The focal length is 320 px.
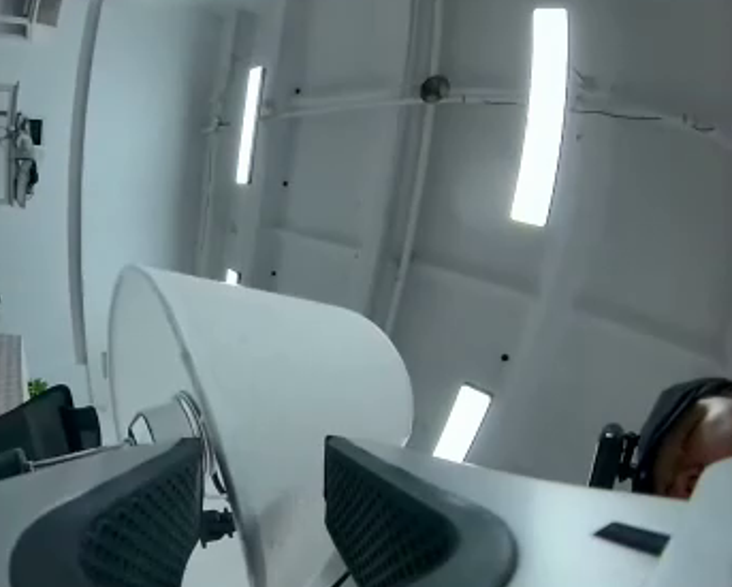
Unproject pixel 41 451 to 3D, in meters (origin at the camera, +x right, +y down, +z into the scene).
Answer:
(-1.269, 0.701, 0.822)

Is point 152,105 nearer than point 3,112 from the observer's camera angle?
No

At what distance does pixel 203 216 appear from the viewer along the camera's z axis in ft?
12.07

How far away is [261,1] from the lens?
292.7cm

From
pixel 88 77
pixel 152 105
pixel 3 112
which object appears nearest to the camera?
pixel 3 112

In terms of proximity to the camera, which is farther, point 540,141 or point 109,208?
point 109,208

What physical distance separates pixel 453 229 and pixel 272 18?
10.256 ft

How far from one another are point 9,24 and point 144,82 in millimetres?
1642

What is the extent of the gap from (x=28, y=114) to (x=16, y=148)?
130.7 centimetres

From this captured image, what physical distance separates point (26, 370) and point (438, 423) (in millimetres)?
3165

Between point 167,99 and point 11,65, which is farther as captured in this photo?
point 167,99

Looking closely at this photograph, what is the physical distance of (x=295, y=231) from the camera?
3.37 meters

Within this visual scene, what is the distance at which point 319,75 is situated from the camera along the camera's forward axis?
9.865ft

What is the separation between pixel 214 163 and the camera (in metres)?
3.54

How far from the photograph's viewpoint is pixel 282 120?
3223 millimetres

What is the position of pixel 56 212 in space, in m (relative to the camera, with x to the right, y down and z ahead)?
(-3.216, -0.877, 2.341)

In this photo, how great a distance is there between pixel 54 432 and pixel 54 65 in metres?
3.64

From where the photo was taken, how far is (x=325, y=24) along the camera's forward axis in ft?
9.40

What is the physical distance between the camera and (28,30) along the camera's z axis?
4.573 ft

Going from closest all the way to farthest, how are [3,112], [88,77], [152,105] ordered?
1. [3,112]
2. [88,77]
3. [152,105]

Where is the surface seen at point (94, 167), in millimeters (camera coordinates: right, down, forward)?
(-2864, -1411, 2543)

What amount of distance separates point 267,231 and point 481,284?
7.340 feet

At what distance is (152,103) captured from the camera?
2.84 m
